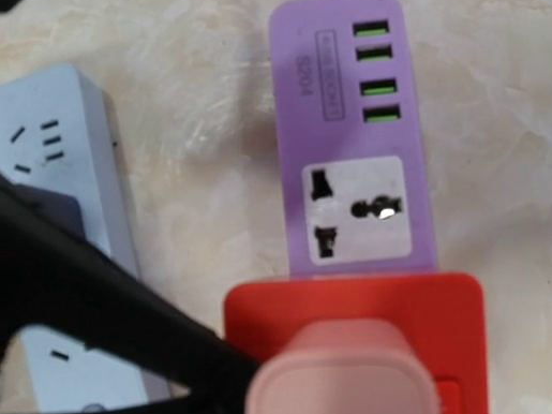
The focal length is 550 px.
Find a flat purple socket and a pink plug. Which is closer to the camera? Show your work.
Flat purple socket: pixel (347, 138), depth ≈ 18.2 cm
Pink plug: pixel (342, 390), depth ≈ 7.4 cm
Comparison: 7.4 < 18.2
Answer: pink plug
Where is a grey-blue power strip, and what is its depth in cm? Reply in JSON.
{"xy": [93, 171], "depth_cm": 18.8}
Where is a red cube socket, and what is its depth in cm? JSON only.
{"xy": [460, 322], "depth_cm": 11.6}
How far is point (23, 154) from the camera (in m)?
0.19
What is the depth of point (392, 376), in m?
0.07
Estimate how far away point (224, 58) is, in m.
0.22
